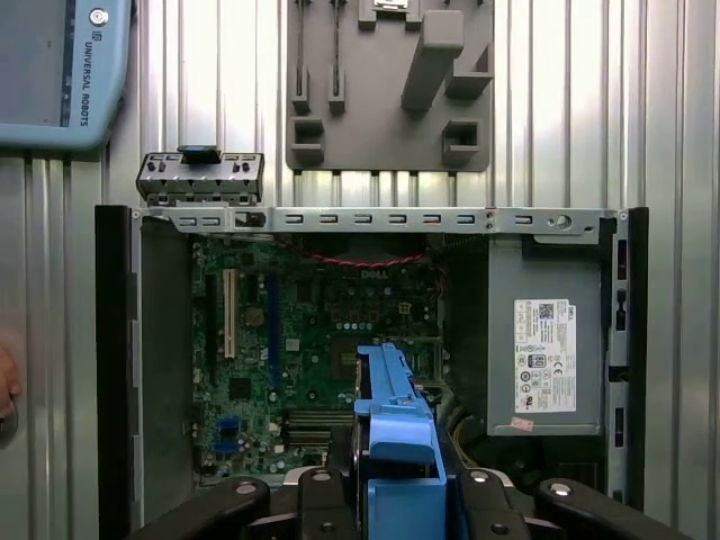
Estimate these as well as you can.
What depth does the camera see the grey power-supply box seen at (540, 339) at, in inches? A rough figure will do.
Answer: 12 in
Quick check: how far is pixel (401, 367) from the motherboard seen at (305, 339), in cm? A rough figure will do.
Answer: 26 cm
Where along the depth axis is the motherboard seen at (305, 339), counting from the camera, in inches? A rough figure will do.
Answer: 17 in
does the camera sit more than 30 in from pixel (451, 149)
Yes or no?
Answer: no
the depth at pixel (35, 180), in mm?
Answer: 452 mm
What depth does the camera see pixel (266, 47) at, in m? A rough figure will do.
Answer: 0.45 m
